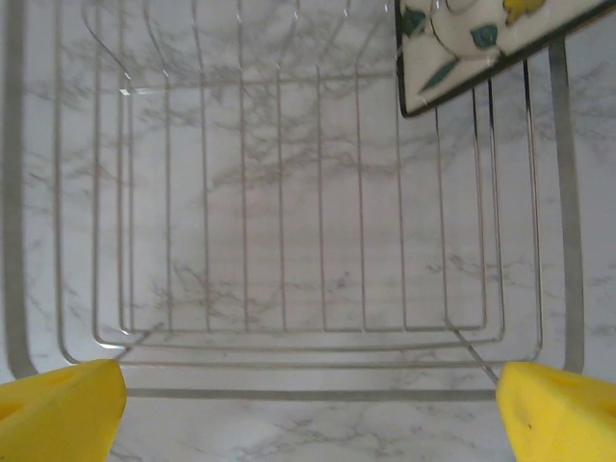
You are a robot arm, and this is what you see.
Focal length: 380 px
Input: Quick one: depth of the point at (x=498, y=269) in centimeters? Round it. Say it as you would aloud.
Output: thirty centimetres
Input: In this image, which is closer: the point at (x=388, y=232) or the point at (x=433, y=81)?
Output: the point at (x=433, y=81)
Input: From the viewpoint of this shot, is the point at (x=255, y=184) under 70 centimetres away?
Output: yes
Input: Give me the direct distance from the point at (x=388, y=232) to the point at (x=217, y=249). Report lengths in centimeters. Round it. Say it as you would aloud.
Output: fourteen centimetres
Input: What's the camera depth reading for the point at (x=70, y=62) in centimeters? Round it. Say it as you would aloud.
Output: thirty-four centimetres
Input: Tell me the distance from the viewpoint to the point at (x=453, y=88). Report lengths in centimeters. Round it. Say it as you would aloud.
Output: twenty-three centimetres
